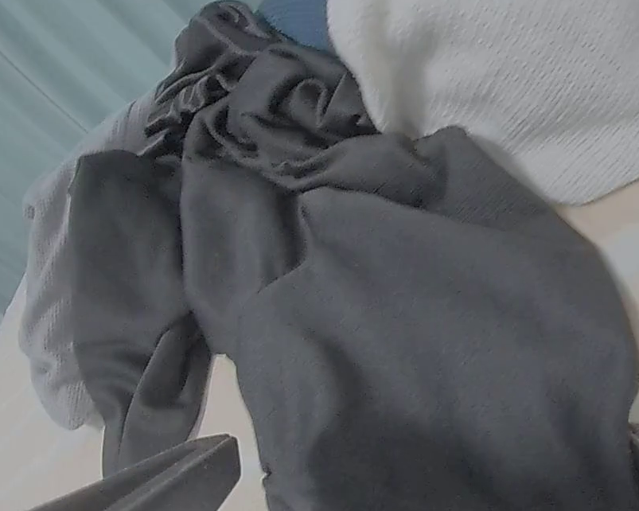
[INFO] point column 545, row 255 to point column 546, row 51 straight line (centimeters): 6
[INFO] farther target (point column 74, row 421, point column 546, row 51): point column 74, row 421
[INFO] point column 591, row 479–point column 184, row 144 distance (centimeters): 25
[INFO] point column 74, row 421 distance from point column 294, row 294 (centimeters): 22
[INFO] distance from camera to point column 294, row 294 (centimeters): 16
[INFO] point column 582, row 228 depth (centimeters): 11
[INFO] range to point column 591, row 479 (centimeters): 7
